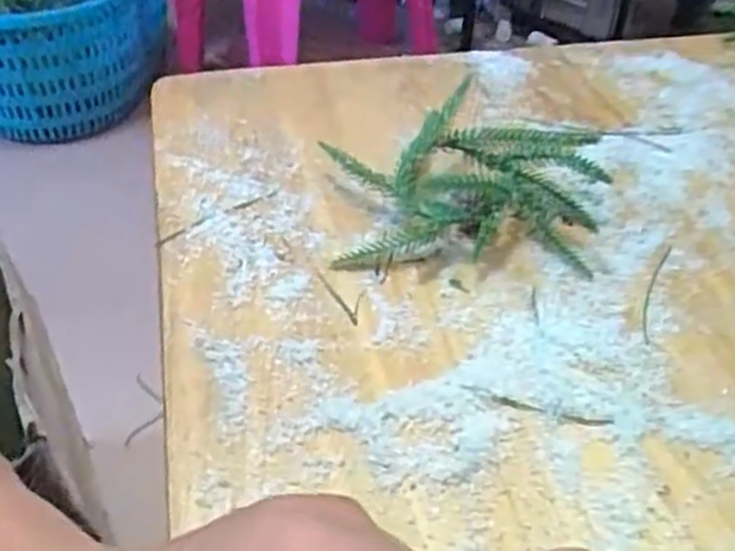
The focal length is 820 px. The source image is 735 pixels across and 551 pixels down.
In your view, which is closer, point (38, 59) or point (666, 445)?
point (666, 445)

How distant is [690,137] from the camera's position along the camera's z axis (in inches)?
18.58

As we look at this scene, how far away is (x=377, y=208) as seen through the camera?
0.42 meters

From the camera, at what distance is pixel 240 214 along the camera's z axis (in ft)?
1.36

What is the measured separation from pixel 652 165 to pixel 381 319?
0.20 m

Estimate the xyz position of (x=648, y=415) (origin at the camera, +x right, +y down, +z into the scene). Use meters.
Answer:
(0.110, 0.055, 0.319)

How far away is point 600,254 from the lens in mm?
392

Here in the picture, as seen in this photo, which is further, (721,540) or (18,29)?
(18,29)

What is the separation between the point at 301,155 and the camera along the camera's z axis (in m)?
0.46

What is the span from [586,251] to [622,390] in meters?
0.09

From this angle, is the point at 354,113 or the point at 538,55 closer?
the point at 354,113

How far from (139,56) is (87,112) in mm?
176

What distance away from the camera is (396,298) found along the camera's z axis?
37.0cm

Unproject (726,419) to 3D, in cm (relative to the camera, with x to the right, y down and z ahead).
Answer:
(13.9, 5.6, 31.6)

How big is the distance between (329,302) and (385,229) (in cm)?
5.7

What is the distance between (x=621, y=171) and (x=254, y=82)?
226 millimetres

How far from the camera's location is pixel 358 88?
1.672ft

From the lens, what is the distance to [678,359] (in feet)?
1.12

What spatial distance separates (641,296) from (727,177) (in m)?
0.12

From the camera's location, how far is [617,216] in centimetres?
41.6

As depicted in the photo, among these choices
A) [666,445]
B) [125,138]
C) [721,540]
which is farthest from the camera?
[125,138]

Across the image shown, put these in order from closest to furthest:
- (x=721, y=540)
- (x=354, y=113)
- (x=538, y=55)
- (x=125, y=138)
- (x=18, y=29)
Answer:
(x=721, y=540), (x=354, y=113), (x=538, y=55), (x=18, y=29), (x=125, y=138)

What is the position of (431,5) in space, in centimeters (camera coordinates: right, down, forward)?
(19.1, -80.7, 244.9)
